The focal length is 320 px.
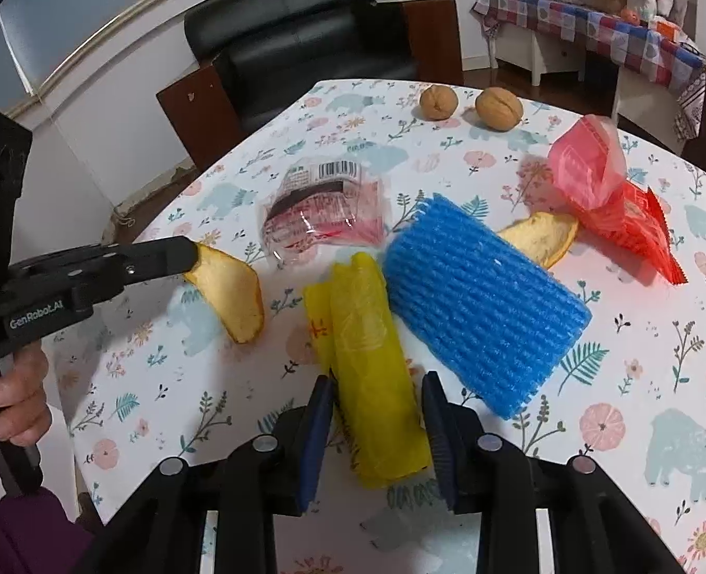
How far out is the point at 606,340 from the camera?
0.366 ft

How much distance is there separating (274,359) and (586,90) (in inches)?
78.93

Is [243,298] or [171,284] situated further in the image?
[171,284]

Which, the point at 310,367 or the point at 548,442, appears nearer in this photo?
the point at 548,442

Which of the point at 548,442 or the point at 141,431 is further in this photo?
the point at 141,431

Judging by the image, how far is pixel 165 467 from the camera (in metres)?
0.063

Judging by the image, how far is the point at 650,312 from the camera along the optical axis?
0.358 feet

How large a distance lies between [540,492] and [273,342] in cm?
13.3

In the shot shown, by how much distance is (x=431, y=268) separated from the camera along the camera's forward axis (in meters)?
0.131

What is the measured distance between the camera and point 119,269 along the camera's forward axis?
0.389ft

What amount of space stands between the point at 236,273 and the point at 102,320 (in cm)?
16.8

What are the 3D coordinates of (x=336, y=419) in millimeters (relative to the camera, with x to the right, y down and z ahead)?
(-7, 54, 125)

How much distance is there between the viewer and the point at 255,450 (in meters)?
0.074

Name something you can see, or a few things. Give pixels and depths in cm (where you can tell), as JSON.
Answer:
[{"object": "peel", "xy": [235, 300], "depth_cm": 15.4}, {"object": "rolled yellow plastic bag", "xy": [370, 369], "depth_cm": 11.2}, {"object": "dark band", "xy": [307, 193]}, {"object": "red plastic wrapper", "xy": [615, 201], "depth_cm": 10.3}, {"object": "blue foam net sleeve", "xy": [480, 311]}]

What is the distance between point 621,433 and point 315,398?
125 millimetres

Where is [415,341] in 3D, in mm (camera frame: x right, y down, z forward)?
(27, 24, 138)

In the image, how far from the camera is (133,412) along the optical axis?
15.1 cm

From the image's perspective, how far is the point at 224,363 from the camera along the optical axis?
15.6cm
